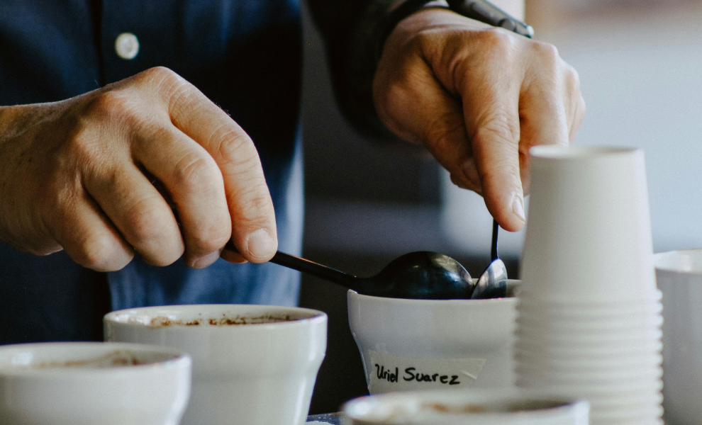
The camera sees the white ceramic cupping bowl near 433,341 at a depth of 17 inches.
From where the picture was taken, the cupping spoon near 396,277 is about 19 inches away.
